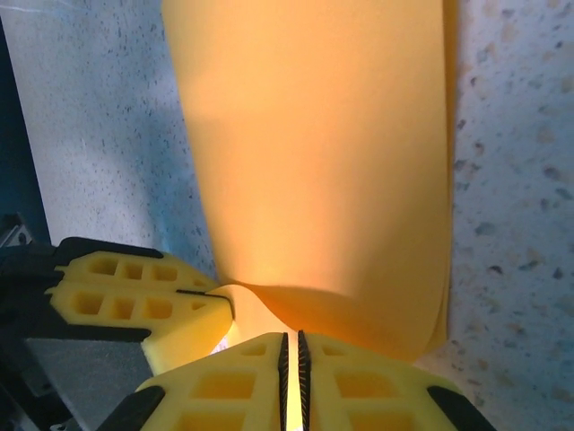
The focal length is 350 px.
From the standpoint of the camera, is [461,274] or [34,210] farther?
[34,210]

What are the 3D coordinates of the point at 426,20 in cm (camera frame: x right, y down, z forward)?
(2.7, -3.9, 6.8)

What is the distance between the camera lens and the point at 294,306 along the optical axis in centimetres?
11.8

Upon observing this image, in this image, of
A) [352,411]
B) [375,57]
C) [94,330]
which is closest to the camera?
[352,411]

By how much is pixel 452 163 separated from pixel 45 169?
0.544 metres

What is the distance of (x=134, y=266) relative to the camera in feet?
0.477

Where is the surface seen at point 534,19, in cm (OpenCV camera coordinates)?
(4.0, -3.2, 5.7)

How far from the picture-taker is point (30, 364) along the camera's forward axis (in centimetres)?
11.2

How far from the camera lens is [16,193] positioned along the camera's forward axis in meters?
0.562

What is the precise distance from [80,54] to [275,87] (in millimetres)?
218

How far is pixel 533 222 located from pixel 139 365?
0.120 m

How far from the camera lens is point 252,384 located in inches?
2.58

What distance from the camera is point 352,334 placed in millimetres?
101

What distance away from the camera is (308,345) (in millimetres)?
80

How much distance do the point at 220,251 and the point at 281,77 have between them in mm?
77

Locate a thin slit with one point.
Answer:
(291, 345)

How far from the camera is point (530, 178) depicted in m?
0.061

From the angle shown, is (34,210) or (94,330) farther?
(34,210)
